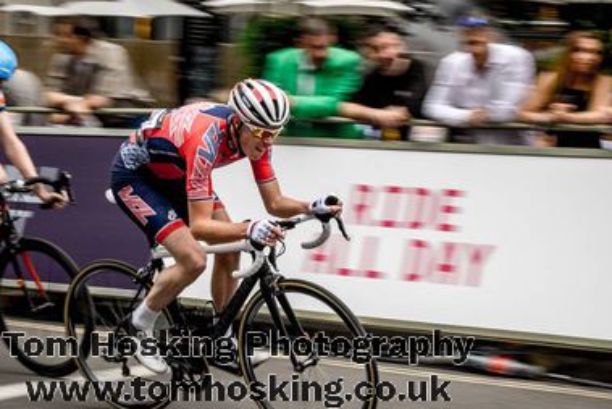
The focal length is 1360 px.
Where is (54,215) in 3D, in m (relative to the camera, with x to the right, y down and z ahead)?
(-2.07, 0.09, 11.12)

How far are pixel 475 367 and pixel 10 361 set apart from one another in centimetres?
318

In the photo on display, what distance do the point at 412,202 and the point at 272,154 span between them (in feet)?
4.19

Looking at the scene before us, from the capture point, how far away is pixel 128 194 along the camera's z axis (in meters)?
7.41

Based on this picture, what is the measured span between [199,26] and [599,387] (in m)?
13.0

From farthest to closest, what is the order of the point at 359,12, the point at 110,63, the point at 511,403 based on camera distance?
the point at 359,12
the point at 110,63
the point at 511,403

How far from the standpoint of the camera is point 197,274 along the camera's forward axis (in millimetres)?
7180

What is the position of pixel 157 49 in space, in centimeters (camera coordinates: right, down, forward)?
(-233, -244, 2137)

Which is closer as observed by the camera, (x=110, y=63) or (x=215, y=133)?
(x=215, y=133)

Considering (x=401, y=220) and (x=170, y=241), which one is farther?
(x=401, y=220)

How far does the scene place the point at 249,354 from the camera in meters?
7.08

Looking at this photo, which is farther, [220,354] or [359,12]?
[359,12]

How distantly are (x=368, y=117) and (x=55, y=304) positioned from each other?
10.6ft

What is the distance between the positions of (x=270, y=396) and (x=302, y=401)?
212 mm

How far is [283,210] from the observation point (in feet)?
24.1

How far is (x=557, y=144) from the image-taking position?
9.80m

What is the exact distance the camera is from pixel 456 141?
10.1 m

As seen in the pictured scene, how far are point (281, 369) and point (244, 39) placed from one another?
28.5ft

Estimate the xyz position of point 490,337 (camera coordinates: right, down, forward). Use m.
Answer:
(1.26, 0.91, 9.39)

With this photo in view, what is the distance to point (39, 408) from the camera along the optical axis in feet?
25.2

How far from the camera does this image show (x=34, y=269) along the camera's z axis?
8527mm

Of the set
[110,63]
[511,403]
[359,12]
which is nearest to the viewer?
[511,403]

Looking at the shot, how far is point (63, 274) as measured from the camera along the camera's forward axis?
8.25 m
